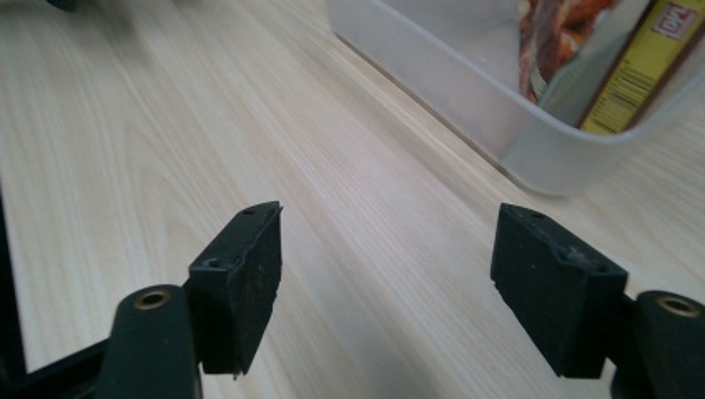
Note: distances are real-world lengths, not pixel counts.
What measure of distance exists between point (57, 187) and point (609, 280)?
24.8 centimetres

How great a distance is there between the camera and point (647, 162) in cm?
19.3

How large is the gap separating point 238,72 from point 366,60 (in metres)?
0.089

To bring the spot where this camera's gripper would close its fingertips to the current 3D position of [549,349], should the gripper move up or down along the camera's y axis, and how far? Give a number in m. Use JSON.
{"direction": "down", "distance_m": 0.023}

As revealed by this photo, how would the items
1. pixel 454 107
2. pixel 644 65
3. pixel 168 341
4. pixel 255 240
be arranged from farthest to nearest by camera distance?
pixel 454 107
pixel 644 65
pixel 255 240
pixel 168 341

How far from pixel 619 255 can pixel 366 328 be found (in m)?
0.121

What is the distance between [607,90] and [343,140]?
132mm

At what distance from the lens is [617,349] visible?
6.5 cm

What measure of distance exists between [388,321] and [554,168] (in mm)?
101

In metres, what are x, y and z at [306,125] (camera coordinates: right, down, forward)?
(-0.027, -0.045, 0.217)

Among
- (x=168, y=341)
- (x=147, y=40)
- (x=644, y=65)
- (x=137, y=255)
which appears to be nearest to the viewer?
(x=168, y=341)

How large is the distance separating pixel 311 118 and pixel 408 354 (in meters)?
0.143

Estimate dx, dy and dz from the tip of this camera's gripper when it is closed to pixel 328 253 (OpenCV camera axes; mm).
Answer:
(-20, 16, 57)

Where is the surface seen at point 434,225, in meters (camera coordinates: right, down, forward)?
(0.041, 0.012, 0.176)

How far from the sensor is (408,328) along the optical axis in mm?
149

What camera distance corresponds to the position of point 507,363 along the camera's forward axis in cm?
14.1

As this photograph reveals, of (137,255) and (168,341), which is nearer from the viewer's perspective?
(168,341)

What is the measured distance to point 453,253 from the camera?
0.168 m

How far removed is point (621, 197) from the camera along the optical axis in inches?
7.16

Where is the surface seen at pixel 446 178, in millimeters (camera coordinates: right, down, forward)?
(51, -12, 192)

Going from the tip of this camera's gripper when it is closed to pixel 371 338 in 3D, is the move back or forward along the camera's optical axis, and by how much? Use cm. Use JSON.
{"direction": "forward", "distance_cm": 3.5}

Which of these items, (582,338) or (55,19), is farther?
(55,19)

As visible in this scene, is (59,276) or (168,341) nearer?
(168,341)

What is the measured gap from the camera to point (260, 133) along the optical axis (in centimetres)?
21.4

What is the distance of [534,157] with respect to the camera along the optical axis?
16.5 centimetres

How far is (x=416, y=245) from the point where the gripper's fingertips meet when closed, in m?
0.064

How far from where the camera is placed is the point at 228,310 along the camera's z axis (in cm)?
6.7
